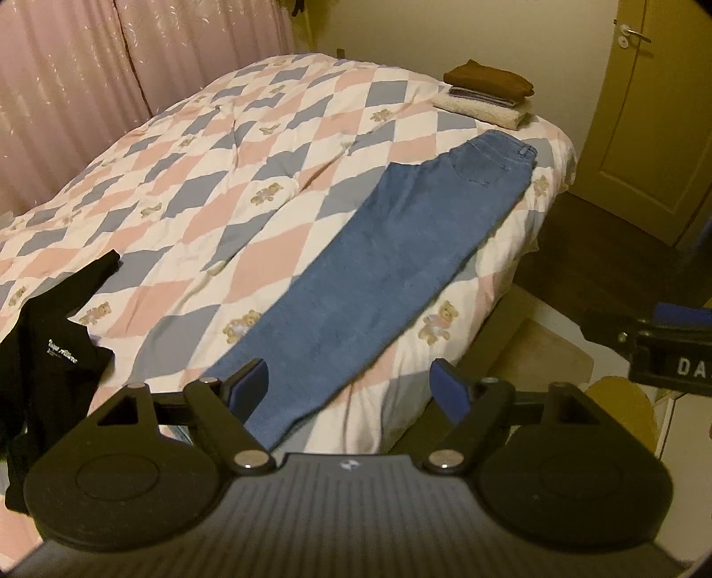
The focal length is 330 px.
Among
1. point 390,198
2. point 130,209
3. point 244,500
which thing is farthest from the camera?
point 130,209

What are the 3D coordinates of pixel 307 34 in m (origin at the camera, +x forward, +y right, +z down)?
(1.954, -0.331, -1.885)

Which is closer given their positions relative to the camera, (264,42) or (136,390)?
(136,390)

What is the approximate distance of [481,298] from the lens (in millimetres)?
518

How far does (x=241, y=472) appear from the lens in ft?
0.189

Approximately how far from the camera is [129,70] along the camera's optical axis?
1232 millimetres

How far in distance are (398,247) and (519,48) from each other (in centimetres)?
169.7

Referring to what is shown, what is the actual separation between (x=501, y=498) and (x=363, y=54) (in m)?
2.657

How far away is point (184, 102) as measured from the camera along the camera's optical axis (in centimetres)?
114.6

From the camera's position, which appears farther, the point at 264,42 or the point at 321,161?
the point at 264,42

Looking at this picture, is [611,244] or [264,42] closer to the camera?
[611,244]

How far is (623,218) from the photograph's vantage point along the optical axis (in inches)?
52.69

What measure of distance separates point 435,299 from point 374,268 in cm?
11.1

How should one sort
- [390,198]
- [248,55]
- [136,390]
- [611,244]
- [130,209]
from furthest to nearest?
[248,55]
[611,244]
[130,209]
[390,198]
[136,390]

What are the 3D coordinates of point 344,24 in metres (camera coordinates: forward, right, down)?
(1.907, -0.051, -1.939)

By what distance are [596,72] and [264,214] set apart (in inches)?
70.68

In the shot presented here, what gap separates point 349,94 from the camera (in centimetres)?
95.0

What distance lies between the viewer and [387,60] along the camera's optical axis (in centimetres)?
196.3

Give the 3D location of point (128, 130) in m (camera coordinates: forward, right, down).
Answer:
(1.444, -1.284, -0.894)

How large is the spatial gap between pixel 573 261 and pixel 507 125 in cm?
73.5

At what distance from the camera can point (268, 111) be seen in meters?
1.001

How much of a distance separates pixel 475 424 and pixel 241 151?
94.9 cm

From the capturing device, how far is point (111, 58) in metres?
1.097
